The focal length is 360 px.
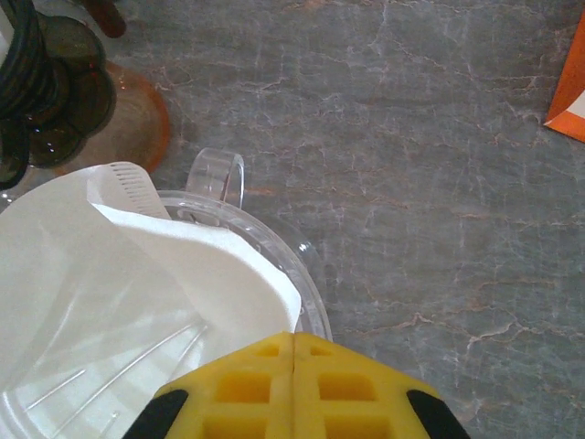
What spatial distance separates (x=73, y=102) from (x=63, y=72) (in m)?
0.019

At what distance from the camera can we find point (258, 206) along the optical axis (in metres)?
0.296

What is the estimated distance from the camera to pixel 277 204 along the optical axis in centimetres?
29.6

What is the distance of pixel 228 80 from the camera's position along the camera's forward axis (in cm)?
30.4

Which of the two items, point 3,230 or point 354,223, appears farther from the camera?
point 354,223

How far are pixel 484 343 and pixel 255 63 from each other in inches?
11.74

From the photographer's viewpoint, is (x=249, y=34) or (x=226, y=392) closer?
(x=226, y=392)

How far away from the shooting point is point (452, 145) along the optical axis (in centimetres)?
29.5

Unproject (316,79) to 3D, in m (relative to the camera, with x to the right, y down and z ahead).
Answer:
(0.017, -0.116, 0.302)

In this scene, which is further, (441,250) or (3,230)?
(441,250)

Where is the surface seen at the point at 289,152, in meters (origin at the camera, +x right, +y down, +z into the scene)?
(-0.006, -0.053, 0.298)

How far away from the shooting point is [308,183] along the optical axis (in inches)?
11.66

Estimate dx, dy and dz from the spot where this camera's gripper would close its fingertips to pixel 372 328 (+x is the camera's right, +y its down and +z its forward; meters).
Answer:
(0.061, 0.055, 0.194)

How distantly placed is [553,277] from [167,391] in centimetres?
32.1

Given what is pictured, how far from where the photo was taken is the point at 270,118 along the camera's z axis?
30.0cm

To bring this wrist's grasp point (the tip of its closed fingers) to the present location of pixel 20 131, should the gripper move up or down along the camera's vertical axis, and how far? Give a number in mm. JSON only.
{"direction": "up", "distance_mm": 80}

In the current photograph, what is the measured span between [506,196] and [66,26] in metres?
0.335

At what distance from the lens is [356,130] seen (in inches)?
11.72

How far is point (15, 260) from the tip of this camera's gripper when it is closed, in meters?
0.079

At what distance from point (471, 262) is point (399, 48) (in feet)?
0.617

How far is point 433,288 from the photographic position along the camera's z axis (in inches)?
11.34

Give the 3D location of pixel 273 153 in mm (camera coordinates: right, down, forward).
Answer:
(-19, -53, 299)

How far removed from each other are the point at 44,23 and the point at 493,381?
39.8cm

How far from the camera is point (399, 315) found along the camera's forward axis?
287 millimetres

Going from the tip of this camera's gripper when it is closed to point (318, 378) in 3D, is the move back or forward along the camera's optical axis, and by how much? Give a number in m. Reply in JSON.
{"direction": "back", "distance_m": 0.025}
